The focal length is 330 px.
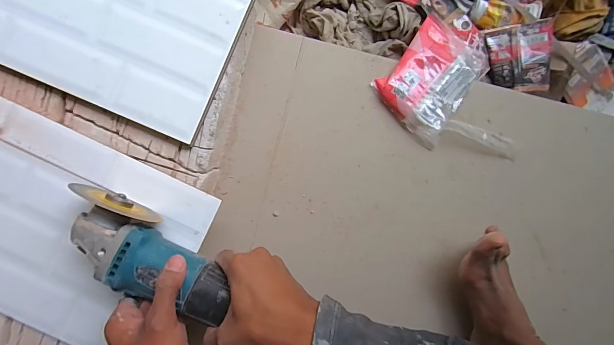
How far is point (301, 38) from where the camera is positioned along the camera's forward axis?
0.503 metres

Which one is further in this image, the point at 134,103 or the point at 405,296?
the point at 405,296

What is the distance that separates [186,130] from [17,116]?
0.709 ft

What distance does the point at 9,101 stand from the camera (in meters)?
0.426

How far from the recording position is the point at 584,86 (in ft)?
1.797

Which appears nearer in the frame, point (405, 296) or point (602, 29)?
point (405, 296)

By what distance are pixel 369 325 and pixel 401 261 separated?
21.3cm

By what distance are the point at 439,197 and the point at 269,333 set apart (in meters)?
0.331

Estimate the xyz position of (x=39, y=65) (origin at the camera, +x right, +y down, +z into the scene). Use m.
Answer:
(-0.330, -0.132, 0.415)

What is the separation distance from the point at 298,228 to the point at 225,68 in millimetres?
248

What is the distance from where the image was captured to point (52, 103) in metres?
0.432

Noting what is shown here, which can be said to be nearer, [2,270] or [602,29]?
[2,270]

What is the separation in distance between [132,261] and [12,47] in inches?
12.23

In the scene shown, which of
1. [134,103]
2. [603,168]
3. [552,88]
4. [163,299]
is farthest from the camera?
[552,88]

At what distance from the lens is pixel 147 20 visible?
0.413 m

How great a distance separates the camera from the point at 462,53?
49.0 centimetres

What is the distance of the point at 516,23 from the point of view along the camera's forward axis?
1.731 ft

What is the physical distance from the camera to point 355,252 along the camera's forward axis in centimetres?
50.7

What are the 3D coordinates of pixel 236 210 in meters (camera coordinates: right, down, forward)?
(-0.106, 0.057, 0.506)

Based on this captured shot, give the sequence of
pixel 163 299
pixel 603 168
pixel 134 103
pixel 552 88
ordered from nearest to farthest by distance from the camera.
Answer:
1. pixel 163 299
2. pixel 134 103
3. pixel 603 168
4. pixel 552 88

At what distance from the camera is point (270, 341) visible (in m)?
0.300

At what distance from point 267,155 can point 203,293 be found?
225mm

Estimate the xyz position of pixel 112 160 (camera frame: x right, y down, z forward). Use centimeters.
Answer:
(-24.5, -1.5, 42.4)
